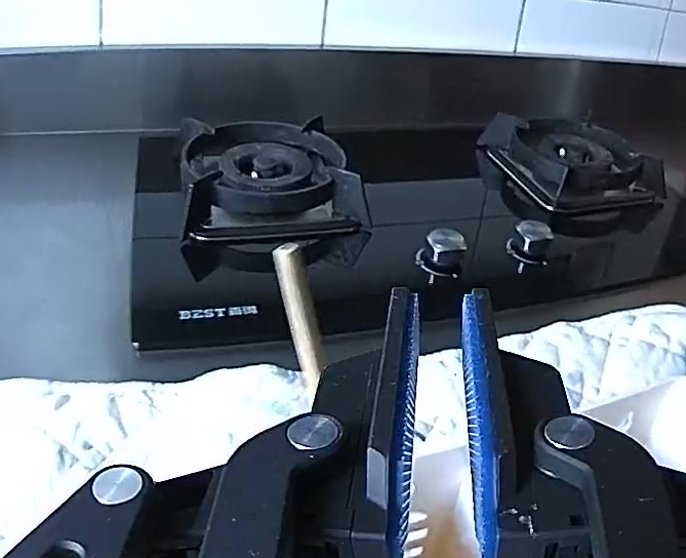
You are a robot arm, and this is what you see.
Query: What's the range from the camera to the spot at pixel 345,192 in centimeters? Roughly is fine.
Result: 70 cm
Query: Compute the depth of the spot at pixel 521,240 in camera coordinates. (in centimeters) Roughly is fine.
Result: 68 cm
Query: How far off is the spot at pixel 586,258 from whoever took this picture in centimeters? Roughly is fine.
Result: 70 cm
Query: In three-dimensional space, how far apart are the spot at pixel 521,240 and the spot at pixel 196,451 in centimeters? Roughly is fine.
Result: 43 cm
